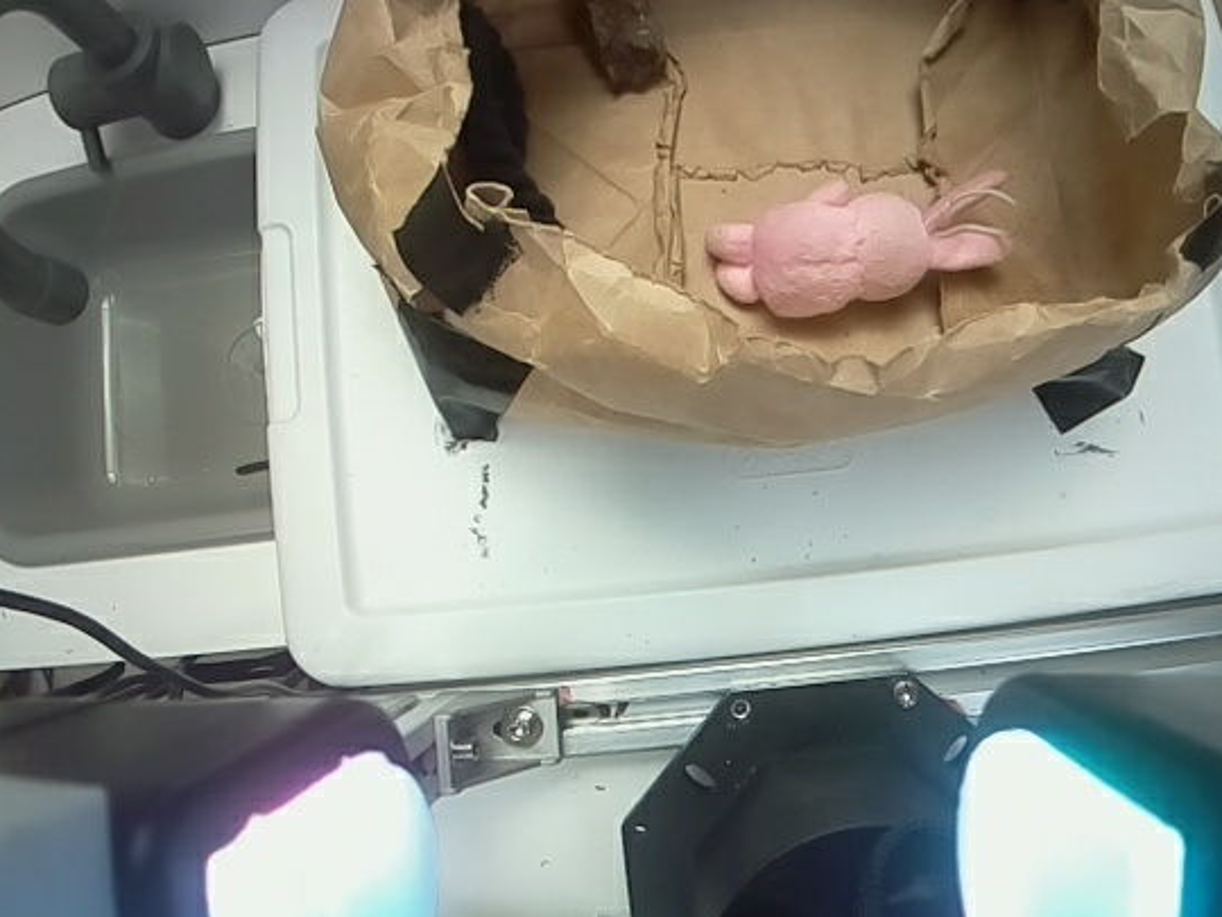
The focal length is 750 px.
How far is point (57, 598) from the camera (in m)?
0.333
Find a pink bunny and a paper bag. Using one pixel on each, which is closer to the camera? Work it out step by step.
Pink bunny: pixel (818, 254), depth ≈ 26.3 cm
Paper bag: pixel (901, 62), depth ≈ 30.5 cm
Depths: 26.3 < 30.5
Closer to the camera: pink bunny
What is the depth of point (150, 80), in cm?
30.3
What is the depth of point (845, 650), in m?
0.285
